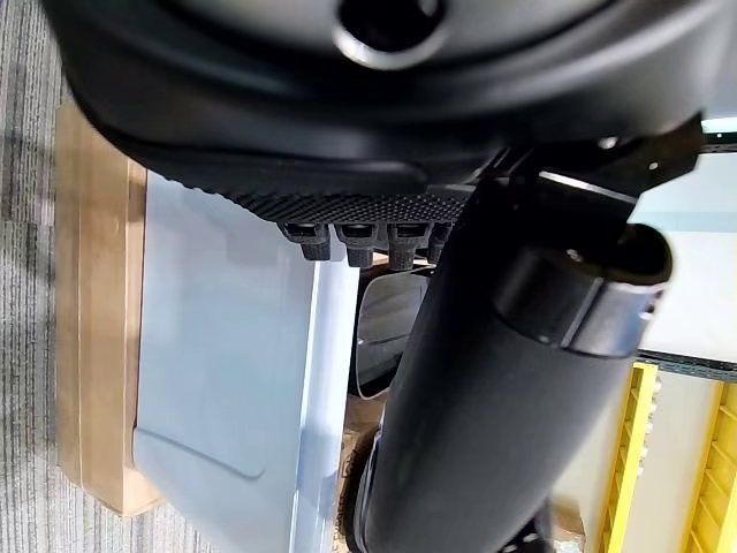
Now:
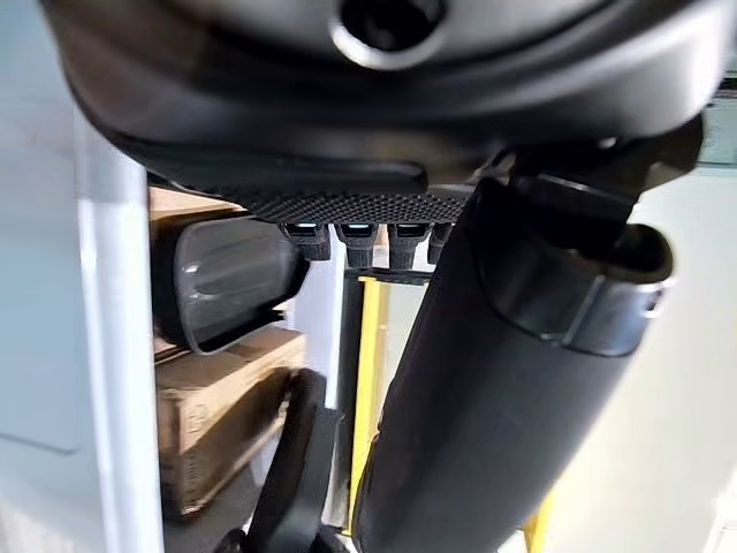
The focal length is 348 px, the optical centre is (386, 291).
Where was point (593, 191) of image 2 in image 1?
on the gripper
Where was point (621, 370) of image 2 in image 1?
on the gripper
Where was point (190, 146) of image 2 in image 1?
on the gripper
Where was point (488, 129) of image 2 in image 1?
on the gripper
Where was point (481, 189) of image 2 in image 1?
on the gripper
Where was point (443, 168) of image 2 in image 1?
on the gripper
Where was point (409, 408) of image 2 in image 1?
on the gripper
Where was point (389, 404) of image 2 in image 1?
on the gripper
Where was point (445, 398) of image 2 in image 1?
on the gripper
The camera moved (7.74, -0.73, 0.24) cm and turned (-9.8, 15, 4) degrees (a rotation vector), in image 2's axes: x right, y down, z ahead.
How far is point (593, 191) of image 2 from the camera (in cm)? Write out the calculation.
In image 1: it moves with the camera, so can't triangulate
Depth by eye ≈ 5.3 cm
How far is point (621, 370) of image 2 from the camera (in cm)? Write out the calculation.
In image 1: it moves with the camera, so can't triangulate
Depth by eye ≈ 6.2 cm
